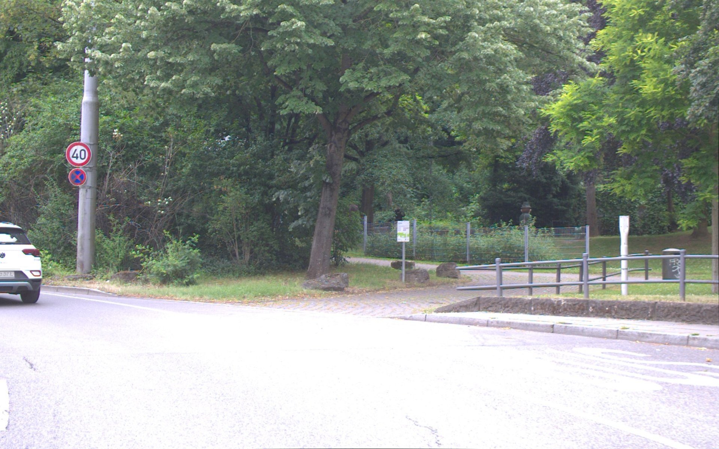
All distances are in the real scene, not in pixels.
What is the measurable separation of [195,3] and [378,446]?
59.1 ft

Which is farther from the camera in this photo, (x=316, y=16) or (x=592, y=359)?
(x=316, y=16)

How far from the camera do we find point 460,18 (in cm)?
2789

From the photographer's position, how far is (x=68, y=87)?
37294 mm

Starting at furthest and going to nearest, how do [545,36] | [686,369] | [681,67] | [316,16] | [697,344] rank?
[545,36] > [316,16] > [681,67] > [697,344] > [686,369]

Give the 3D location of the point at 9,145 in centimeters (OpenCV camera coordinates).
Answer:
(-1052, -224, 3889)

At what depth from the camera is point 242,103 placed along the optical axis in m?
36.0

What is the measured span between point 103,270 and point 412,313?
36.4ft

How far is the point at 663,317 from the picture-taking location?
1797 cm

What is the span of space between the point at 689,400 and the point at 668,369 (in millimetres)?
2321

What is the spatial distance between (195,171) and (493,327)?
1584 cm

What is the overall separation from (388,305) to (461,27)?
712 centimetres

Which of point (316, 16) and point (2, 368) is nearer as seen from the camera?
point (2, 368)

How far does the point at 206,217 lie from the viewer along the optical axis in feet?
110

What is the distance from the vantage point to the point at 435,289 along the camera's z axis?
29.3 metres

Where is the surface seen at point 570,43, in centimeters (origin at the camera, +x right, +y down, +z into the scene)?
(480, -395, 2888)

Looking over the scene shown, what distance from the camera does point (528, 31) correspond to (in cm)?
2927

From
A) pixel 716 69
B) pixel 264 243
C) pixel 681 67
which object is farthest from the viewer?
pixel 264 243

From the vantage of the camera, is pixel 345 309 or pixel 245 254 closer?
pixel 345 309

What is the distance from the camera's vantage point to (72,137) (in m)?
33.3

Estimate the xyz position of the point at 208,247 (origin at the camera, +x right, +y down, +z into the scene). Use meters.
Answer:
(-4.00, 0.74, 34.57)

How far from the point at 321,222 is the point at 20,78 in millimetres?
13857

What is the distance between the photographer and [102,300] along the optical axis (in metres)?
25.1
